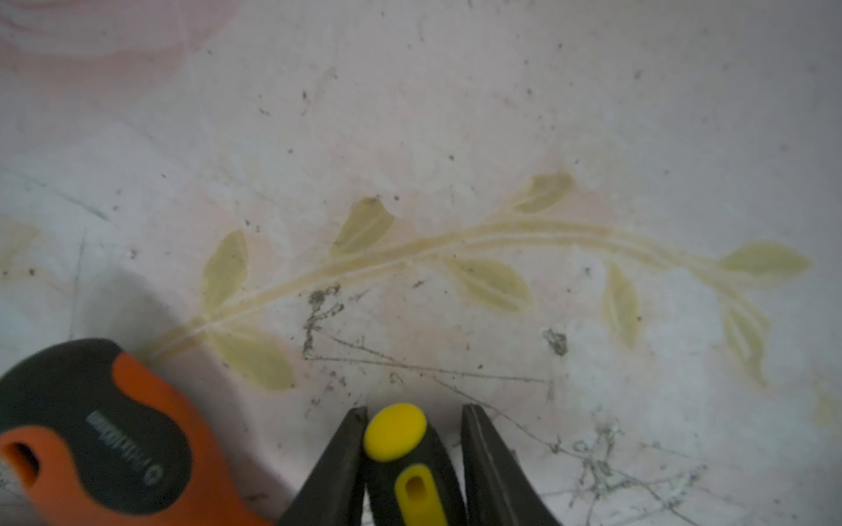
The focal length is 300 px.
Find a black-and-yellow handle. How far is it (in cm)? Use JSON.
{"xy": [410, 475], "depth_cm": 7.3}
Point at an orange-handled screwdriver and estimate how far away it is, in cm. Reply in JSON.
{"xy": [109, 448], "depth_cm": 7.1}
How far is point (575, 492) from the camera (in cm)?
10.2
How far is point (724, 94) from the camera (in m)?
0.089
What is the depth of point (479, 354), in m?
0.097
